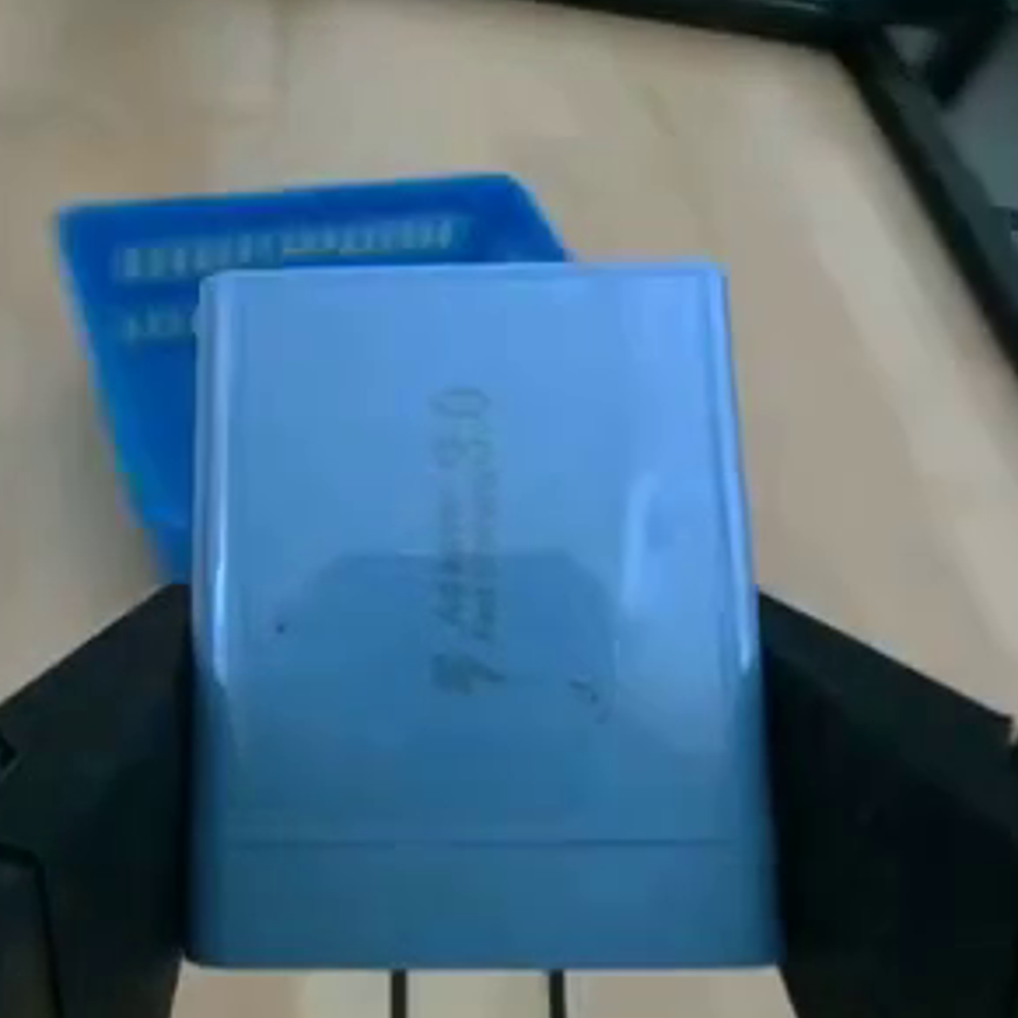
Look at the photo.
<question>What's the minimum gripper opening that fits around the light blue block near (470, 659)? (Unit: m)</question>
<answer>0.041 m</answer>
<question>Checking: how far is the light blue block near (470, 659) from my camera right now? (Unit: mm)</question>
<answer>81 mm</answer>
